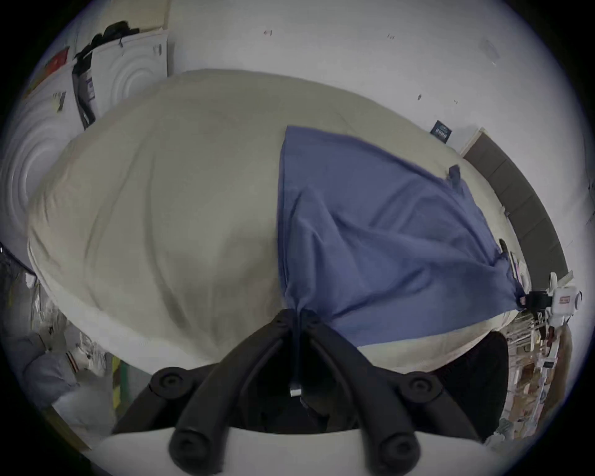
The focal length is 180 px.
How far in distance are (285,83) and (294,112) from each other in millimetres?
370

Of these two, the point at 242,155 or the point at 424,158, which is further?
the point at 424,158

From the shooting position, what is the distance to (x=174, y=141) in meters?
0.21

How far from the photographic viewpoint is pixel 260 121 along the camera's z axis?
0.882ft

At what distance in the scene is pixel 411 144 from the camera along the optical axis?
422 mm

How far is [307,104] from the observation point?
1.207ft

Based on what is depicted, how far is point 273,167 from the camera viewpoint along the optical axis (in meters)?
0.22

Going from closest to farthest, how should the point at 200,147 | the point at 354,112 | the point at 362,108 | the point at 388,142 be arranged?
the point at 200,147 < the point at 388,142 < the point at 354,112 < the point at 362,108

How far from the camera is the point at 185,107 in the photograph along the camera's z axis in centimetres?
26.9

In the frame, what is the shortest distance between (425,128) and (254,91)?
3.916 feet

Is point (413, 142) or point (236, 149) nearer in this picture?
point (236, 149)

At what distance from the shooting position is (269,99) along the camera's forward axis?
342 mm

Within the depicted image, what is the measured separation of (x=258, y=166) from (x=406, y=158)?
0.35 m

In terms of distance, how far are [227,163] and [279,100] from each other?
0.29 m

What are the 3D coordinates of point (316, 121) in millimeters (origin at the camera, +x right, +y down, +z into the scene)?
(40, -248, 316)

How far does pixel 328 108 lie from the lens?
387 mm

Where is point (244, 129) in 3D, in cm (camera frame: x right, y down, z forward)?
(-8.9, -18.3, 24.8)

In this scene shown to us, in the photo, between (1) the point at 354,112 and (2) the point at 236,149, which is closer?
(2) the point at 236,149

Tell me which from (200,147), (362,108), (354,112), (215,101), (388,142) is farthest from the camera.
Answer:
(362,108)

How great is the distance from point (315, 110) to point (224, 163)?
30.1 cm

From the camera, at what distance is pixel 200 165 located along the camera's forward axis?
0.19 metres

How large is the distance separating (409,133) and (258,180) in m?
0.68

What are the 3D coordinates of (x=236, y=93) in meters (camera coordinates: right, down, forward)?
(-0.163, -0.386, 0.342)
